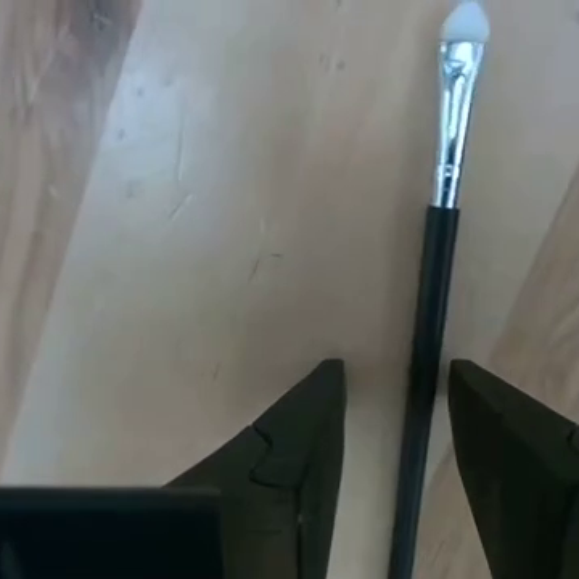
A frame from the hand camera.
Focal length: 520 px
1. up or down in the cam view to aim at the dark-handled brush at (433, 274)
up
2. What is the distance between the camera and the dark-handled brush at (433, 274)? Report lengths in cm.
10.4 cm
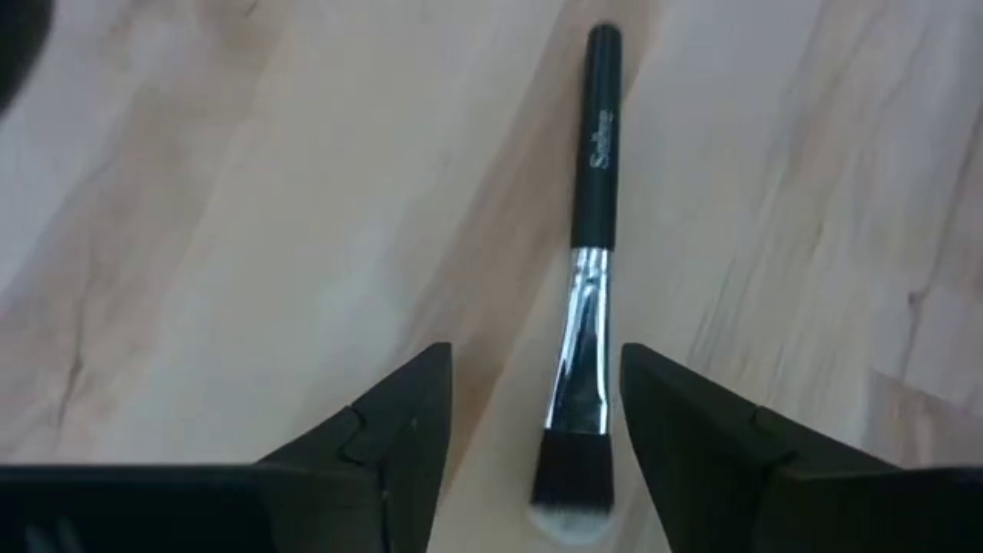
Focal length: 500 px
3. What is the distance between the camera and the brush at (581, 307)? Report lengths in cm.
13.3 cm
